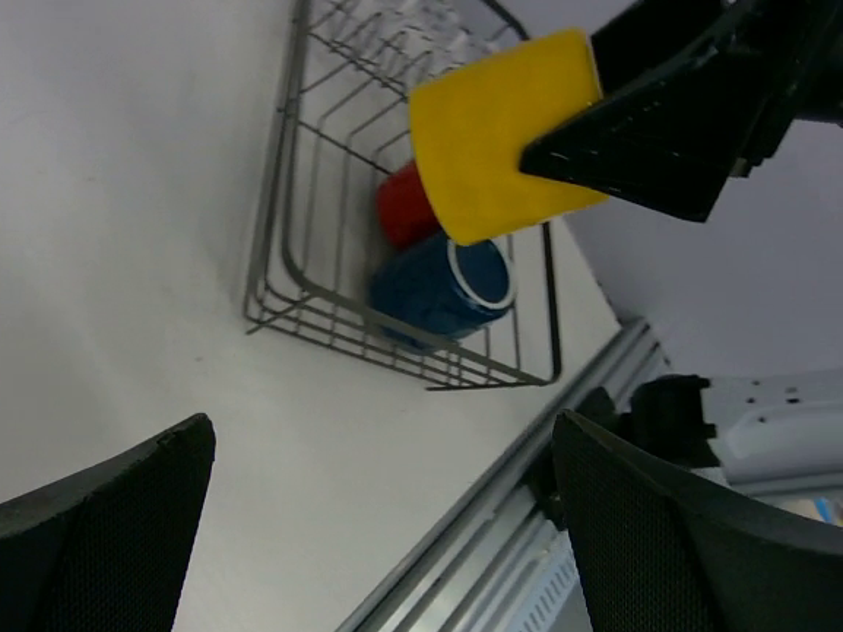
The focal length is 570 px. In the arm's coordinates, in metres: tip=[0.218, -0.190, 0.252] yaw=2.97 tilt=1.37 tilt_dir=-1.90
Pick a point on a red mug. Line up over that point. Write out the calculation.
Red mug: pixel (406, 212)
Where the gripper would land: (121, 529)
Gap right in the image: about 0.163 m
Gap up in the image: about 0.263 m
Image right, in the arm's axes = (cos(yaw), sin(yaw)) = (cos(2.97), sin(2.97)) = (-0.985, 0.171)
Image up, in the arm's axes = (-sin(yaw), cos(yaw)) = (-0.171, -0.985)
Move = gap right * image right + gap up * image up = 0.163 * (-0.985, 0.171) + 0.263 * (-0.171, -0.985) = (-0.206, -0.231) m
New position = tip + move = (0.218, -0.190) + (-0.206, -0.231) = (0.012, -0.421) m
Distance to move = sqrt((-0.206)^2 + (-0.231)^2) = 0.310 m
Already lined up (within 0.02 m)? 0.310 >= 0.02, so no
